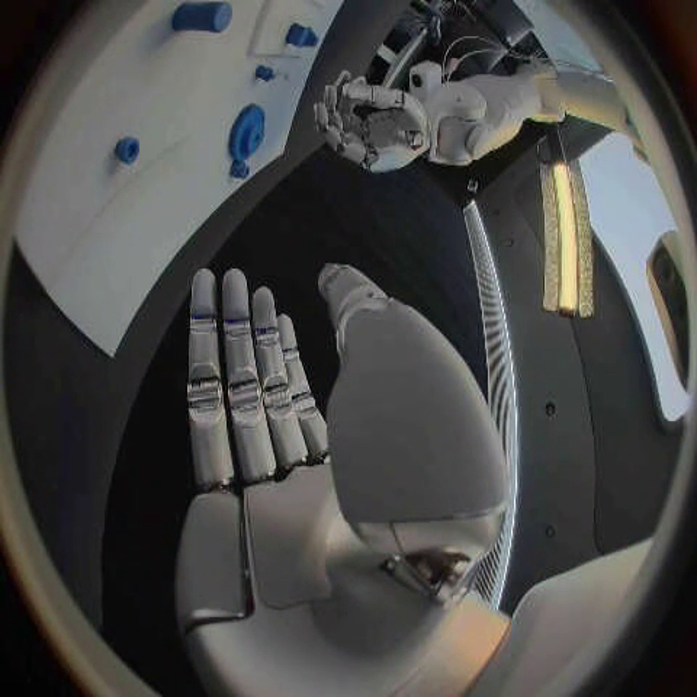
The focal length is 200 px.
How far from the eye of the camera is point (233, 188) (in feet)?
0.725

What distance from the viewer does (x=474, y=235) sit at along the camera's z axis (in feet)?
7.498

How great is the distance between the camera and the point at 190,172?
128 mm

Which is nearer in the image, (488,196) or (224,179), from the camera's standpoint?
(224,179)

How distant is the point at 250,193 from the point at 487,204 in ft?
10.564

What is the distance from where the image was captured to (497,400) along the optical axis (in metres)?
1.451

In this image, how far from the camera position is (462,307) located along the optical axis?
1655 mm

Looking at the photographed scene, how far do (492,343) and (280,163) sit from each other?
2.175m

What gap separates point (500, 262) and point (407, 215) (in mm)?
1307

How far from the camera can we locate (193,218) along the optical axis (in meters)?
0.174

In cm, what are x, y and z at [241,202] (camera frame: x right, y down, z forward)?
(-18.6, -21.5, 29.1)

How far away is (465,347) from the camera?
1.518 metres

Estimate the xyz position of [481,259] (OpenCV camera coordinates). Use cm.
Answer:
(181.6, -94.1, 207.8)

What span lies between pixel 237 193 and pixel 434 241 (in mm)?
1851

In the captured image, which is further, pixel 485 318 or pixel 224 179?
pixel 485 318

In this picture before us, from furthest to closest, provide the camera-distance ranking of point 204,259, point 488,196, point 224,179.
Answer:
point 488,196, point 204,259, point 224,179

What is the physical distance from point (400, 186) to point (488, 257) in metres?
1.383

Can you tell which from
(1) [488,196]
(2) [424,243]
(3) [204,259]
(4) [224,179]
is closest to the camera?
(4) [224,179]

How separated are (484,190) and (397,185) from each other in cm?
189.9

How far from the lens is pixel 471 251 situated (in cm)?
223.3

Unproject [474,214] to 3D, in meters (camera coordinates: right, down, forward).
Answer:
(2.030, -1.669, 2.342)

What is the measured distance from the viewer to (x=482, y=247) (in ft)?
6.811
